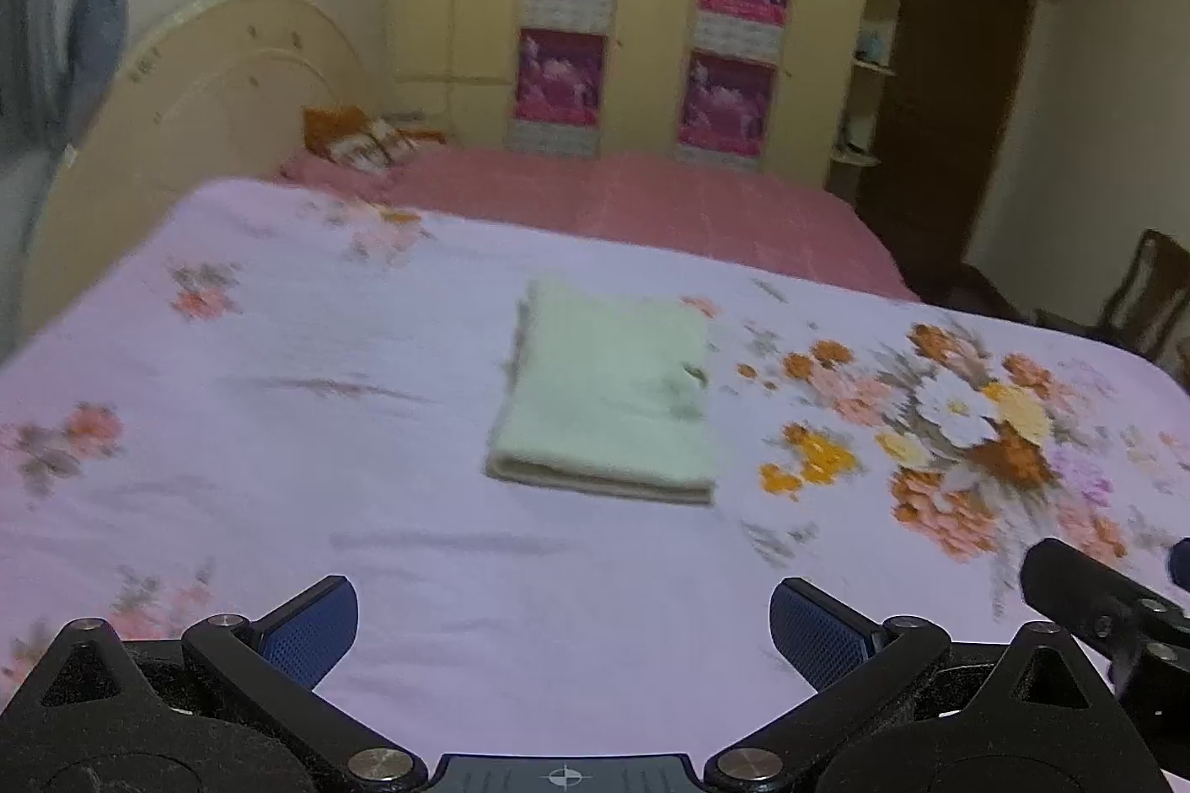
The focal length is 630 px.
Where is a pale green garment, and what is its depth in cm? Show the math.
Pixel: (605, 409)
Endpoints: (512, 376), (704, 410)
Size in pixels = sqrt((704 - 512)^2 + (410 - 376)^2) = 195 px
Actual size ≈ 17.1 cm
Distance from the camera = focal length * actual size / size in pixels = 630 * 17.1 / 195 = 55.2 cm
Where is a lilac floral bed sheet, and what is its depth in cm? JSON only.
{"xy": [268, 405], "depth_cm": 51.9}
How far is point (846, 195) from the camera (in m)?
2.965
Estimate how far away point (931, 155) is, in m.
2.796
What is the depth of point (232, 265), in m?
0.672
